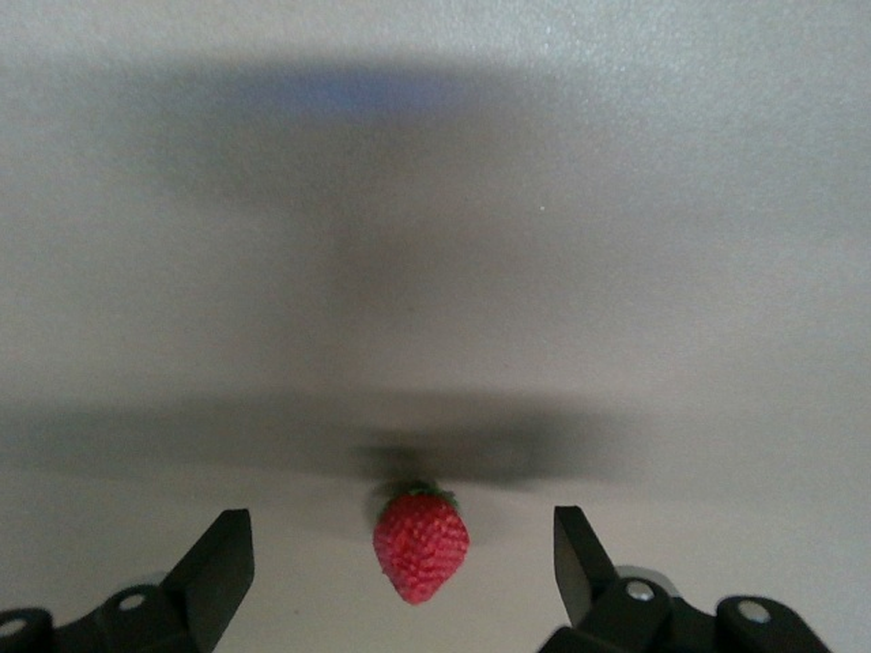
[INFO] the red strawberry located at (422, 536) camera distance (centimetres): 16.5
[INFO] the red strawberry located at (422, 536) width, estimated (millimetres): 29
